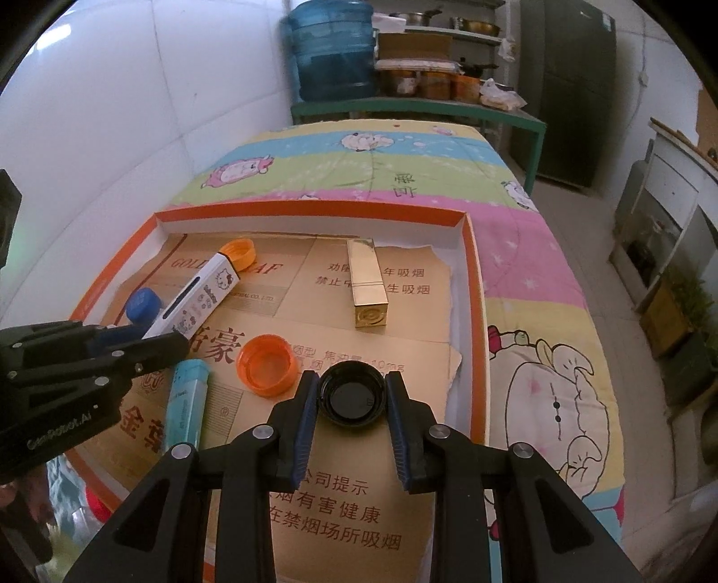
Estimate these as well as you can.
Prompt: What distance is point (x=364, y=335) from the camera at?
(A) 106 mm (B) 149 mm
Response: (B)

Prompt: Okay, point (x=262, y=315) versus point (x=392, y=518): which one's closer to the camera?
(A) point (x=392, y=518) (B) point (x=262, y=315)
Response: (A)

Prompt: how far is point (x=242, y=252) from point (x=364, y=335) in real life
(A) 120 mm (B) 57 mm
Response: (A)

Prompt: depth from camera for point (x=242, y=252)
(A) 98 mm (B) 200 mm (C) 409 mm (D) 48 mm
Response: (B)

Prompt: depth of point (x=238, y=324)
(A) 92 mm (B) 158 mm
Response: (B)

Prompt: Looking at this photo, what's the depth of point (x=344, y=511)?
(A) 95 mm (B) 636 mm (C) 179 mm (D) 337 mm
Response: (A)

